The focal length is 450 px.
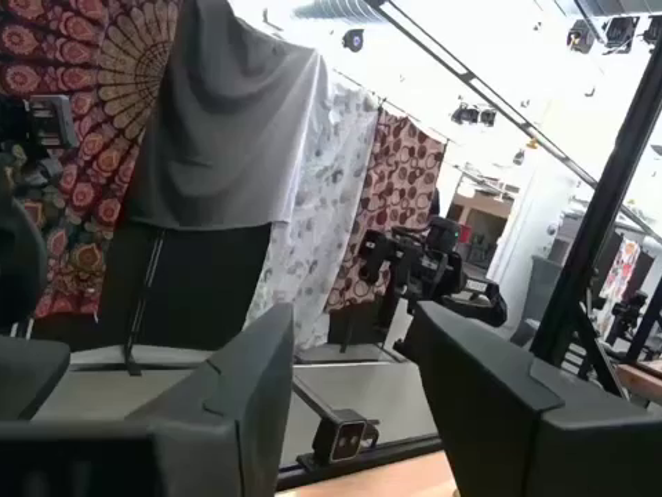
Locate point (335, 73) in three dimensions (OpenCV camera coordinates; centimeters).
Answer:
(2.6, -99.9, 256.1)

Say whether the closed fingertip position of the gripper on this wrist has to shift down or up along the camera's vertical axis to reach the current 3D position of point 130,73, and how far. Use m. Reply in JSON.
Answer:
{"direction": "up", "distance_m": 0.698}

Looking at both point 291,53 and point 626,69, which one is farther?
point 626,69

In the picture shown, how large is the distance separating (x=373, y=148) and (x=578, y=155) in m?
2.04

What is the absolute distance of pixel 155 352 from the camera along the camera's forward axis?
234.8 cm

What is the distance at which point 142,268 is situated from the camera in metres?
2.10

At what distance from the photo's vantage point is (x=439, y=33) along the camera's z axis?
9.684 ft

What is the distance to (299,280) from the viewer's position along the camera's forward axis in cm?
284.7

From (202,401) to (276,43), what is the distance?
2.30m

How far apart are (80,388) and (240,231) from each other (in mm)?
1050

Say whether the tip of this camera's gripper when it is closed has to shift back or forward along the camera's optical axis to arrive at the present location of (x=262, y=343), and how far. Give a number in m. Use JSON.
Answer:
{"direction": "back", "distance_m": 0.028}

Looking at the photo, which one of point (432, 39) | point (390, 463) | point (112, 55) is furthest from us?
point (432, 39)

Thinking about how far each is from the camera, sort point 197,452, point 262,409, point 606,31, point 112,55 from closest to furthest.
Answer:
1. point 197,452
2. point 262,409
3. point 112,55
4. point 606,31

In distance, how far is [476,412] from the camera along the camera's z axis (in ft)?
0.26

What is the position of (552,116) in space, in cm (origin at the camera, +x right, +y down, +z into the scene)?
(181.5, -108.2, 369.5)

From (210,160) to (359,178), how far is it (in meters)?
1.12

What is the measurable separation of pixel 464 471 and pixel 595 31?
4.16 meters

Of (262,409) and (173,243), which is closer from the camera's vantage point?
(262,409)

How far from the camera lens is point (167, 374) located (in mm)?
2400

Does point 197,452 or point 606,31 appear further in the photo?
point 606,31

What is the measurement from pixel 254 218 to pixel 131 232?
60.1 cm

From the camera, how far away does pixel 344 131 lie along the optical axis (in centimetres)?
271.3

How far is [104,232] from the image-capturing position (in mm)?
1888

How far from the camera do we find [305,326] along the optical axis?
302.3 centimetres

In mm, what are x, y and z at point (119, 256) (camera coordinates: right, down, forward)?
(-957, 34, 2000)

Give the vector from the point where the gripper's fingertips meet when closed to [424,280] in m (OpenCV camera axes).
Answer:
(0.170, 0.044, 0.757)

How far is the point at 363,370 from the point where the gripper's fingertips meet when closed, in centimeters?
311.3
